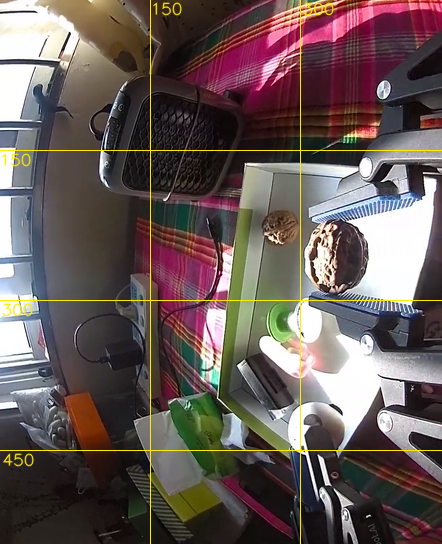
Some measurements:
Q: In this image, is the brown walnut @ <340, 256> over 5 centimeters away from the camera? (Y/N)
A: Y
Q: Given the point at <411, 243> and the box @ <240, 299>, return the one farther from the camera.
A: the box @ <240, 299>
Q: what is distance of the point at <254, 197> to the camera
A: 21.3 centimeters
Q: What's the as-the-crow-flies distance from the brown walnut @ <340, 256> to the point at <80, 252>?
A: 54.4 centimeters
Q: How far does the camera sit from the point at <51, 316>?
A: 51.4 centimeters
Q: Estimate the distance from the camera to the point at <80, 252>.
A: 50.9 centimeters
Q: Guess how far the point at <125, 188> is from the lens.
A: 22.4 centimeters
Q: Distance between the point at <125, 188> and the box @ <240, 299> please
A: 14.8 centimeters
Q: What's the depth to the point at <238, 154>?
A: 25.5 centimeters
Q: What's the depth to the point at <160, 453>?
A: 29.8 centimeters
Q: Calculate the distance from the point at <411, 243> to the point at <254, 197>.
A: 13.0 centimeters
